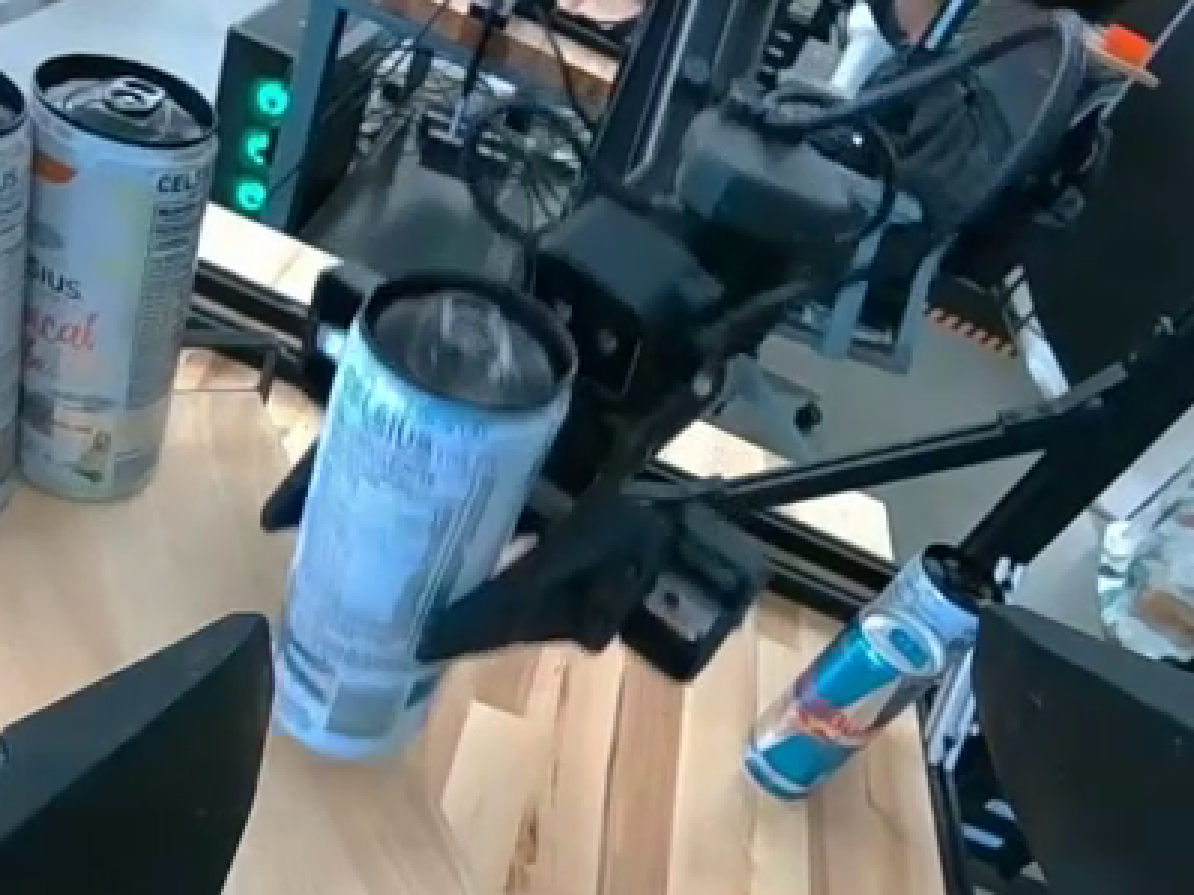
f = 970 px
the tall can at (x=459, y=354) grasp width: 5.4 cm
